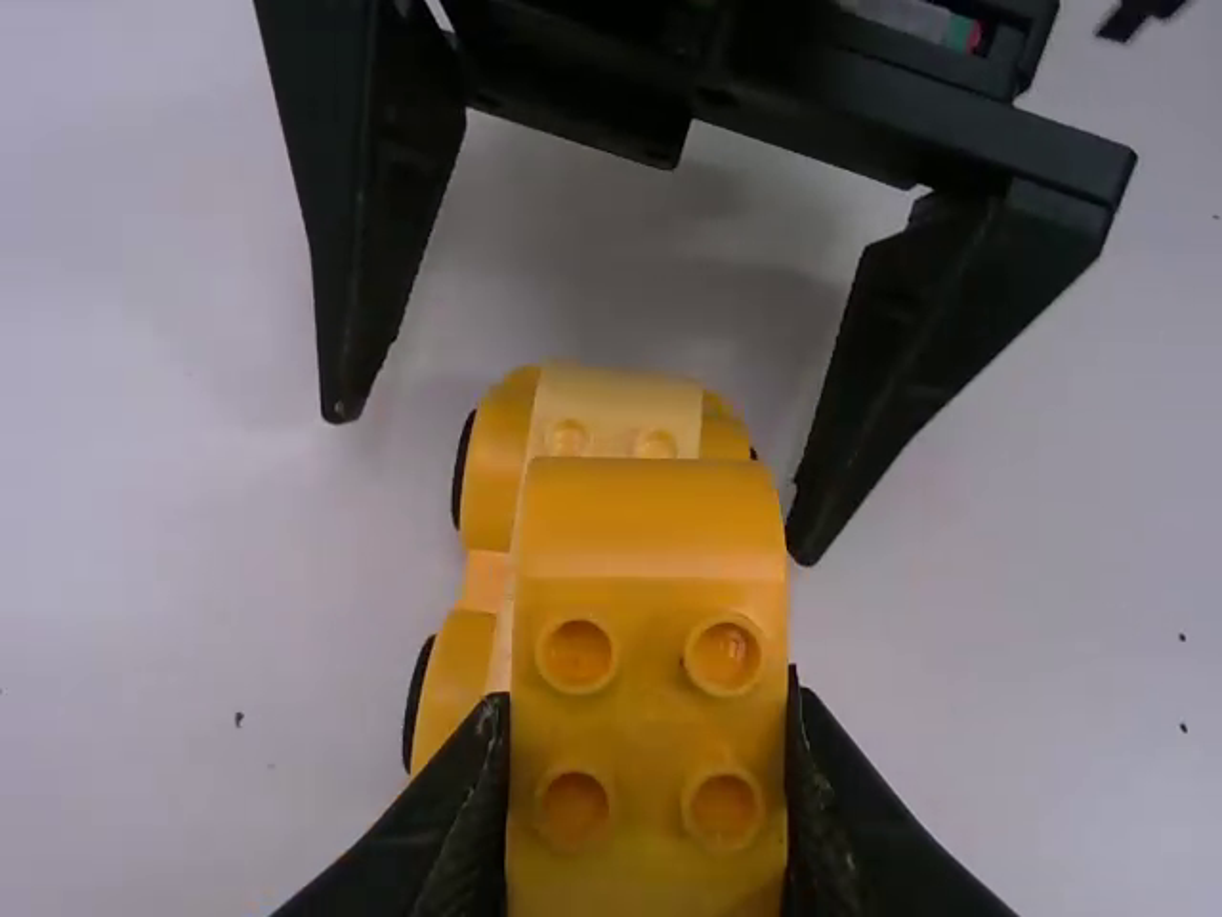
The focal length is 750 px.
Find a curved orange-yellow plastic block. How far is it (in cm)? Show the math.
Pixel: (646, 616)
Edge pixels: (510, 686), (785, 686)
Size in pixels = 785 − 510 = 275 px
Physical size ≈ 3.1 cm
Depth = focal length × physical size ÷ size in pixels = 750 × 3.1 ÷ 275 = 8.5 cm
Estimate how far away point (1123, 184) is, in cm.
11.4
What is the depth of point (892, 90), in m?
0.11
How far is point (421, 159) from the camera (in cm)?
14.3
